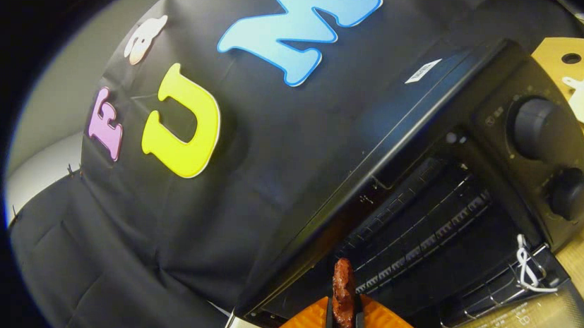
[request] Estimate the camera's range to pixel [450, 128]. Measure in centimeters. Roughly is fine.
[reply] Its depth is about 8 centimeters.
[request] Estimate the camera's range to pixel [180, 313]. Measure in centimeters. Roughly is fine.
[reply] Its depth is about 75 centimeters.
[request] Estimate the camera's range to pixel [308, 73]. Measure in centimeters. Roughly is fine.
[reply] Its depth is about 45 centimeters.
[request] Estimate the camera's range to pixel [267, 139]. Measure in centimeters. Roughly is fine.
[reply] Its depth is about 52 centimeters.
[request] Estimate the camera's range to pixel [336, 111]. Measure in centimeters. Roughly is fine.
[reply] Its depth is about 45 centimeters.
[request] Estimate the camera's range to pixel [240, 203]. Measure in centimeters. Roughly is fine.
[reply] Its depth is about 61 centimeters.
